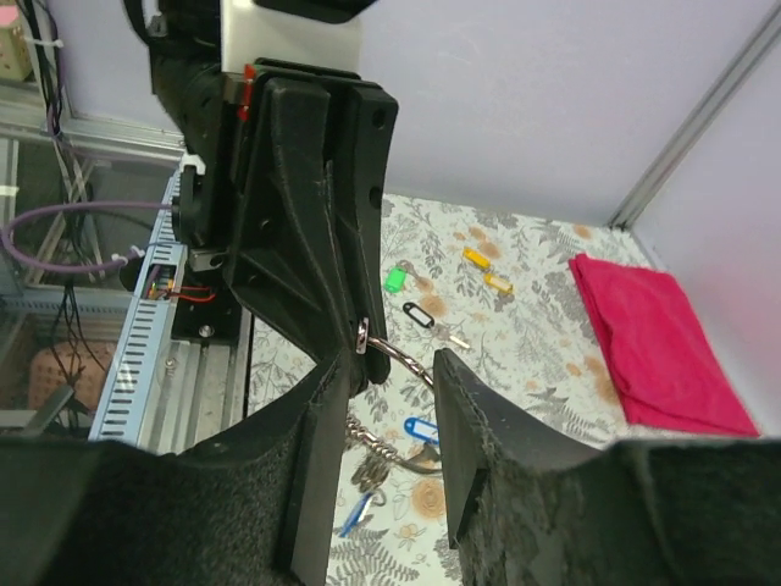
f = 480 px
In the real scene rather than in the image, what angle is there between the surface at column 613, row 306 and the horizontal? 7 degrees
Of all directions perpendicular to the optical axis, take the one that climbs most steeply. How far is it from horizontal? 46 degrees
